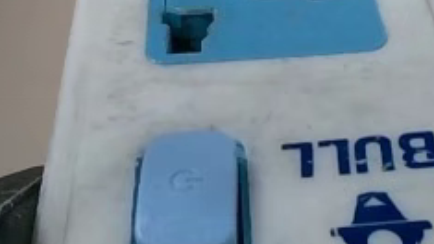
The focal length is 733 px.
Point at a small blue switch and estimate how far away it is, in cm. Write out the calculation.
Location: (184, 207)
Edge pixels: (133, 206), (248, 206)
Size in the image = 248 − 133 = 115 px
True size ≈ 1.2 cm
Depth = focal length × true size ÷ size in the image = 733 × 1.2 ÷ 115 = 7.6 cm
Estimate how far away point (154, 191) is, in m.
0.074
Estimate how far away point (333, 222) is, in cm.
7.5
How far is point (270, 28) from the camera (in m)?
0.096
